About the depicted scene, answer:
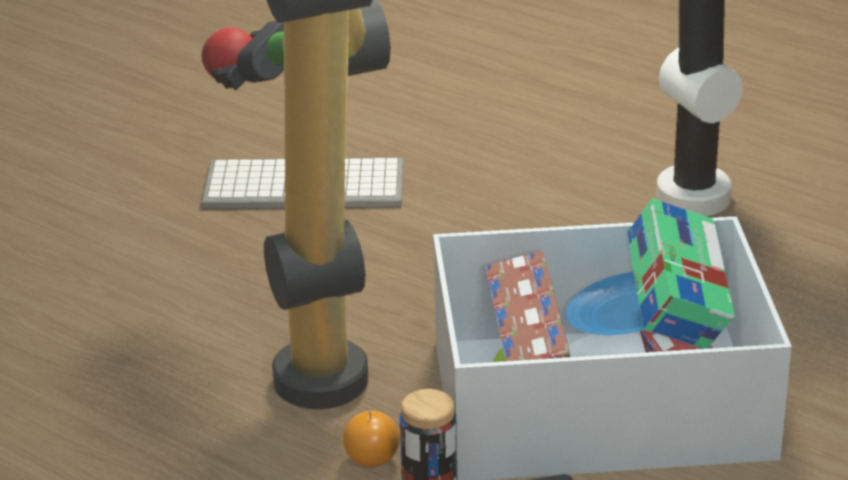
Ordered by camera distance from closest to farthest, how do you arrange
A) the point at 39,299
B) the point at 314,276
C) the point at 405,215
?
the point at 314,276 < the point at 39,299 < the point at 405,215

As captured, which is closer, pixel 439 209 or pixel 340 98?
pixel 340 98

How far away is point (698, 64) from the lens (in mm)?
2783

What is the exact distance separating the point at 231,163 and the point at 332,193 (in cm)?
70.5

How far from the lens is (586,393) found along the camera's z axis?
7.627 feet

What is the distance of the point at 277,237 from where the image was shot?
2429mm

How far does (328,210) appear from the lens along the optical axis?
7.756 ft

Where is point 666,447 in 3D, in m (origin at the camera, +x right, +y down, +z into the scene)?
(0.295, 0.253, 2.378)

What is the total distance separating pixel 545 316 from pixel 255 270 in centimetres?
55.2

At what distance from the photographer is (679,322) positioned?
2372mm

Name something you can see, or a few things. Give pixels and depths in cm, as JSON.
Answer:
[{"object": "jar", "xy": [428, 436], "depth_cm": 229.0}]

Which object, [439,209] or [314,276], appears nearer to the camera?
[314,276]

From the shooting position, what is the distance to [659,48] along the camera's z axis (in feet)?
11.08

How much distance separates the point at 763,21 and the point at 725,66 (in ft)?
2.28

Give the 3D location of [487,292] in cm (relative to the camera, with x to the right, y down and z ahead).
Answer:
(8.4, 7.0, 259.1)

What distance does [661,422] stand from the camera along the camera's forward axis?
7.733 ft

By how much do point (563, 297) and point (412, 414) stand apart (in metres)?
0.40

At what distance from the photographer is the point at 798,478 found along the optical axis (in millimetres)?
2371
